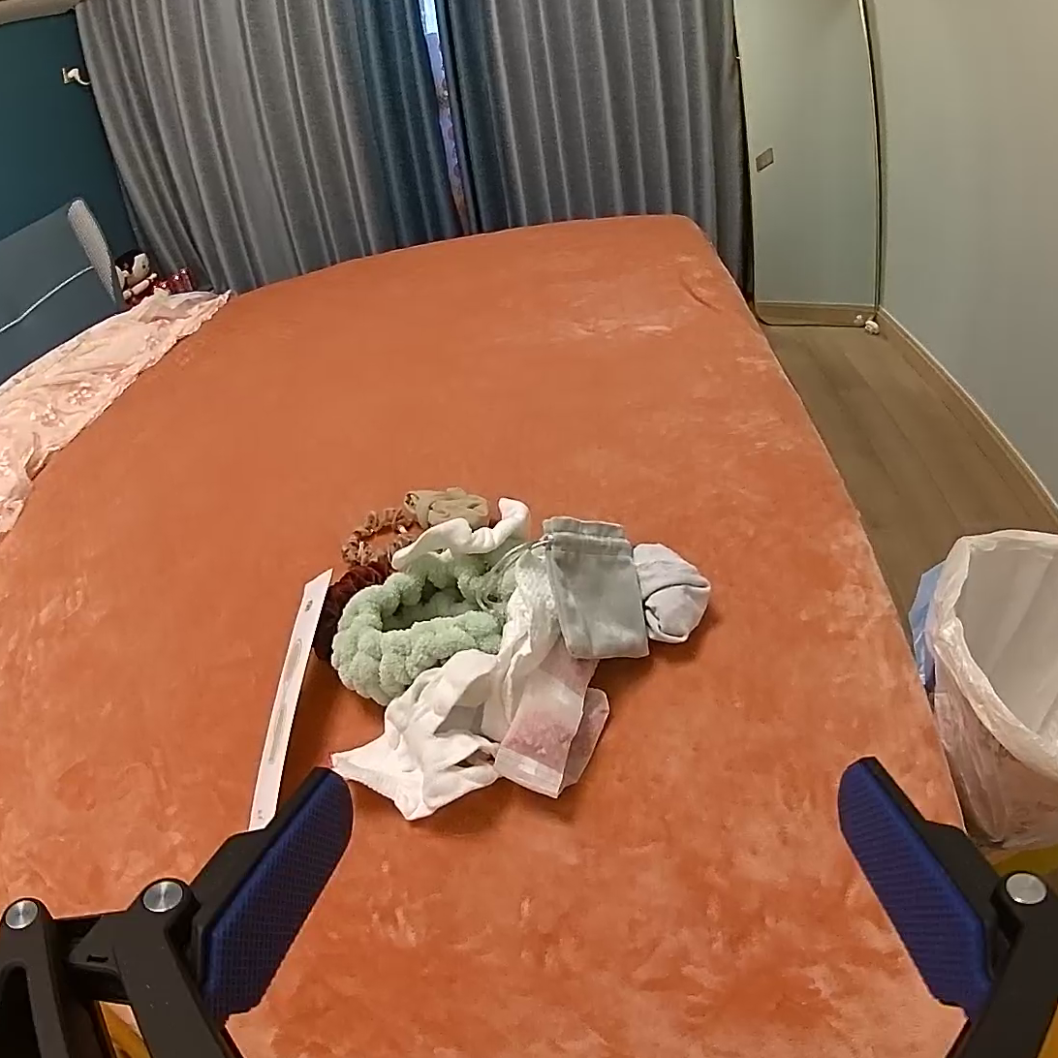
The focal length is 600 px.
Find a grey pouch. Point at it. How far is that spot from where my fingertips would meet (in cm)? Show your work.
Where the fingertips would meet: at (589, 747), depth ≈ 13.1 cm
Grey pouch: at (590, 563), depth ≈ 39.8 cm
Forward = object depth - fingertip depth = 39.8 - 13.1 = 26.7 cm
Right of the fingertips ≈ 0.0 cm
Down from the fingertips ≈ -5.4 cm
Total distance = √(forward² + right² + down²) = √(26.7² + 0.0² + (-5.4)²) = 27.2 cm
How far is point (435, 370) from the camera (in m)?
0.787
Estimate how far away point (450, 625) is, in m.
0.372
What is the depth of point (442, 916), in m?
0.300
